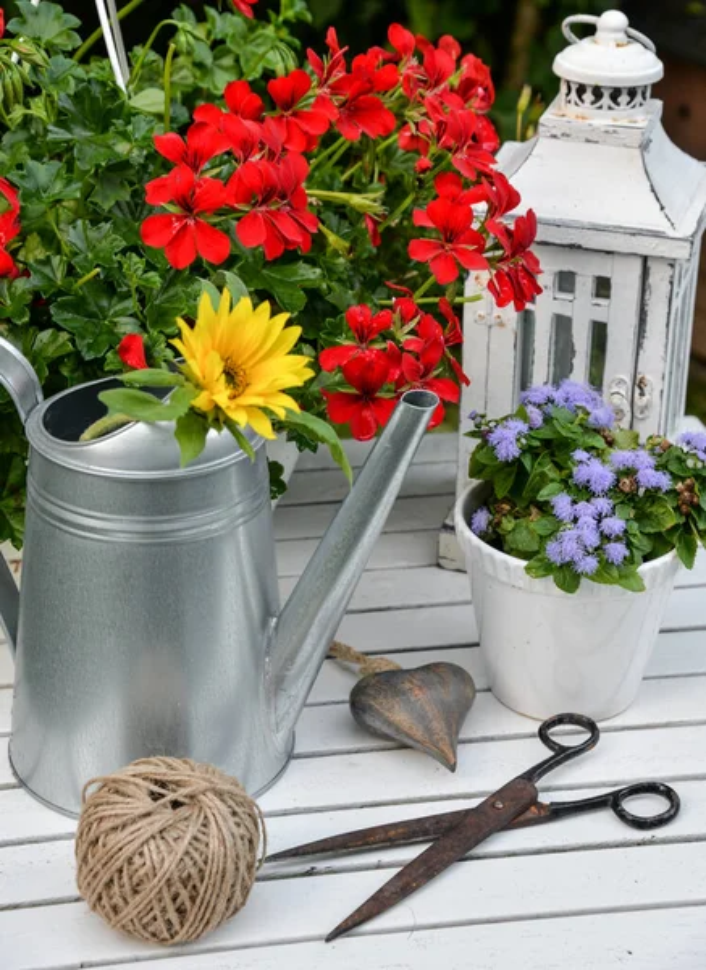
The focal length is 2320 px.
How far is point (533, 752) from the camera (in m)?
1.207
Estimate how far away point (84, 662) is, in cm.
111.6
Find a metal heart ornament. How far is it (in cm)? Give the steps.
Pixel: (417, 707)
Endpoints: (351, 697), (466, 713)
Apparent size = sqrt((466 - 351)^2 + (713 - 697)^2) = 116 px
Physical size: about 6.0 cm
Distance = focal length * physical size / apparent size = 2320 * 6.0 / 116 = 120.0 cm
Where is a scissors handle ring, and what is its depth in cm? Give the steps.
Pixel: (645, 791)
Endpoints: (611, 805), (680, 802)
Apparent size = sqrt((680 - 611)^2 + (805 - 802)^2) = 69 px
Physical size: about 3.5 cm
Distance = focal length * physical size / apparent size = 2320 * 3.5 / 69 = 117.7 cm
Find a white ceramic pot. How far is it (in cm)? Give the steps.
Pixel: (559, 629)
Endpoints: (456, 534), (642, 676)
Apparent size = sqrt((642 - 456)^2 + (676 - 534)^2) = 234 px
Physical size: about 12.3 cm
Distance = focal length * physical size / apparent size = 2320 * 12.3 / 234 = 121.9 cm
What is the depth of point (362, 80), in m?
1.252
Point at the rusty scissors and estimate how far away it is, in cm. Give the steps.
Pixel: (483, 822)
Endpoints: (267, 860), (661, 783)
Apparent size = sqrt((661 - 267)^2 + (860 - 783)^2) = 401 px
Physical size: about 19.7 cm
Distance = focal length * physical size / apparent size = 2320 * 19.7 / 401 = 114.0 cm
